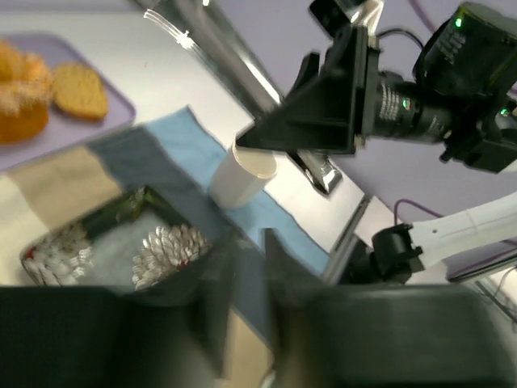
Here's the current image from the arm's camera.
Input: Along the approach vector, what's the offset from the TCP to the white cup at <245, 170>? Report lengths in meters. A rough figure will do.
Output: 0.24 m
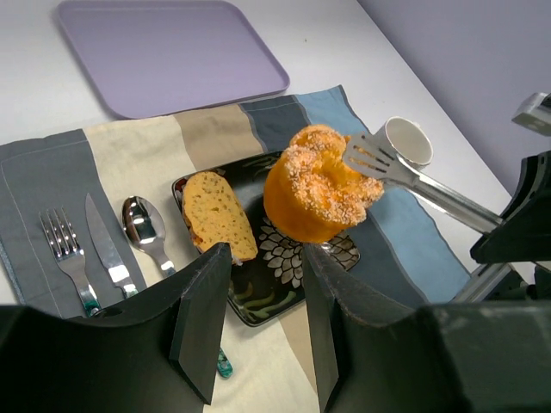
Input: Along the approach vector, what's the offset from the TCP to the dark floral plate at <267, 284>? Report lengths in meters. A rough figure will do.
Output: 0.10 m
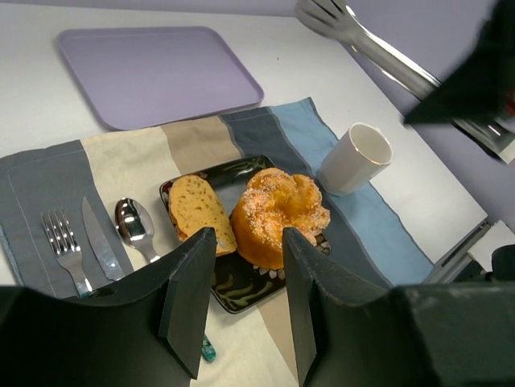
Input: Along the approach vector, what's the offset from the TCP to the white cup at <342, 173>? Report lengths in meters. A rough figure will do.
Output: 0.26 m
